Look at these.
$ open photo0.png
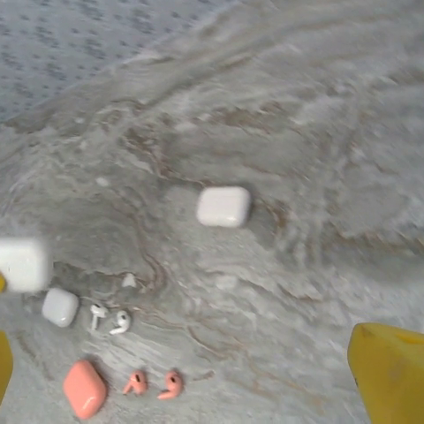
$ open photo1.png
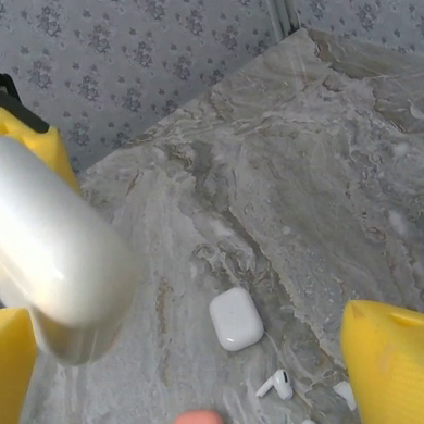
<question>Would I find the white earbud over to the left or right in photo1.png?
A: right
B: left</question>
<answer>A</answer>
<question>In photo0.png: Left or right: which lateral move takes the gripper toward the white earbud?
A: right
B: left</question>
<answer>B</answer>
